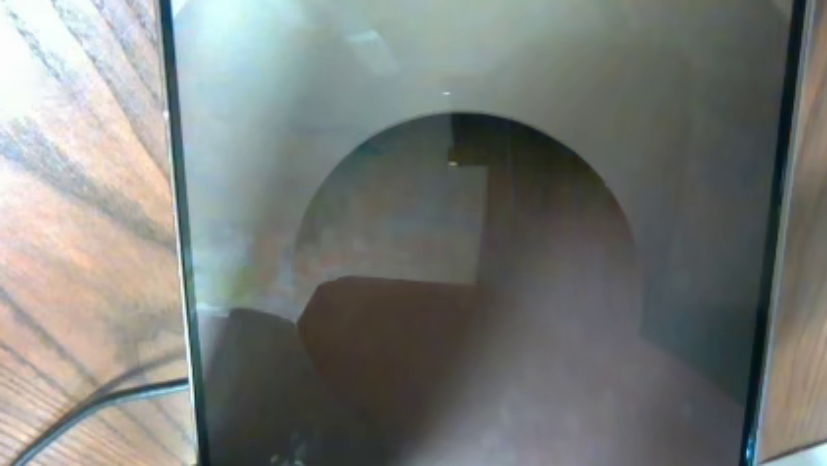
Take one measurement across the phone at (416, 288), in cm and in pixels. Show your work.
Physical span: about 7.3 cm
Edges: (185, 288), (772, 288)
Span in pixels = 772 - 185 = 587 px
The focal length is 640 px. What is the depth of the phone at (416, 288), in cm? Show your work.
Distance = focal length * physical span / span in pixels = 640 * 7.3 / 587 = 8.0 cm
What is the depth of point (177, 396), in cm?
28.6
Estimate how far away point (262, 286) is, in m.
0.078
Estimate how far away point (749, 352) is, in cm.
8.0
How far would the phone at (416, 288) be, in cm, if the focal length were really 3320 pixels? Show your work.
Distance = focal length * physical span / span in pixels = 3320 * 7.3 / 587 = 41.3 cm
